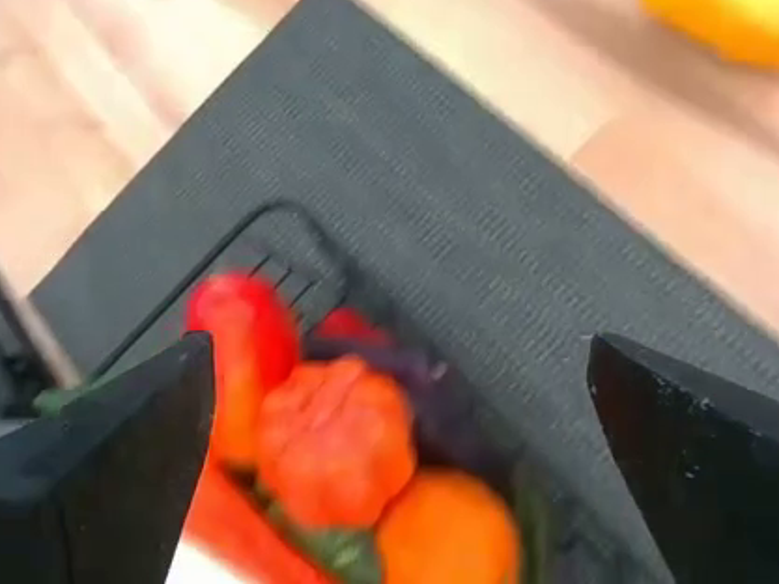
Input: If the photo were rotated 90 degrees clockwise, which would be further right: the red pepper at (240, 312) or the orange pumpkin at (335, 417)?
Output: the red pepper
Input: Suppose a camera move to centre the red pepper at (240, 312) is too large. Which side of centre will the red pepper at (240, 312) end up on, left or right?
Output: right
